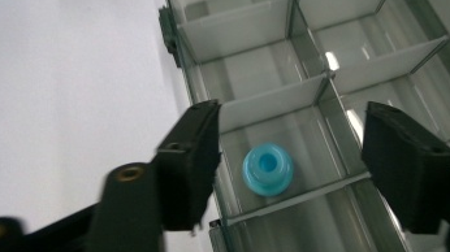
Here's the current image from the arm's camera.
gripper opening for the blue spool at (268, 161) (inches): 1
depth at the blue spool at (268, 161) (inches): 5
